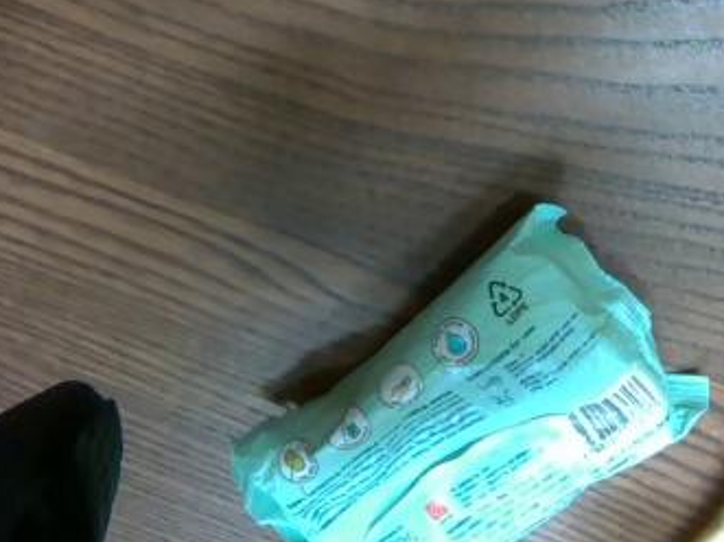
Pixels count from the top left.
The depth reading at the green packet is 19cm.
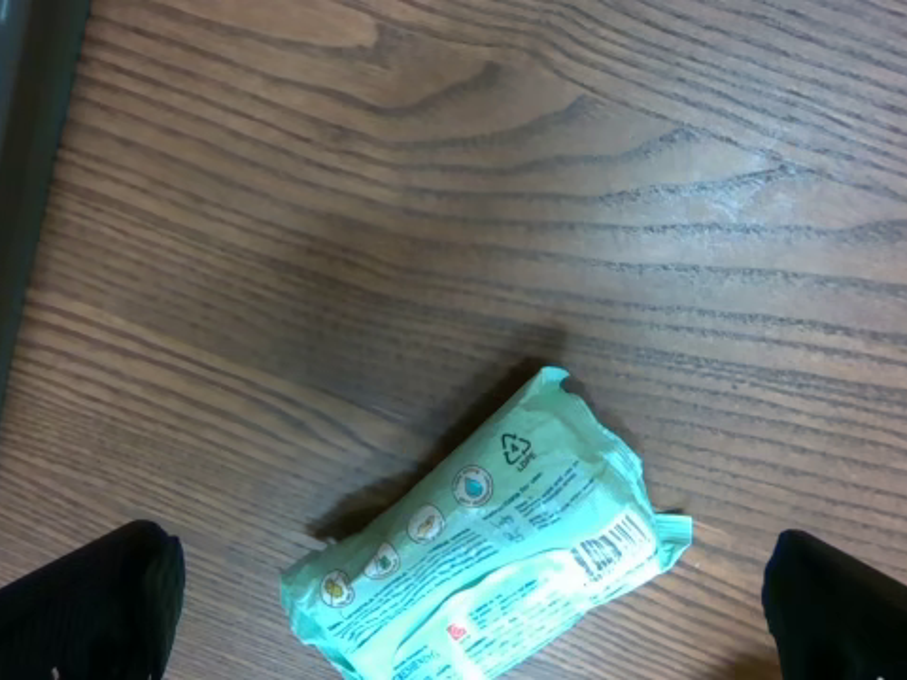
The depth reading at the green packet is 19cm.
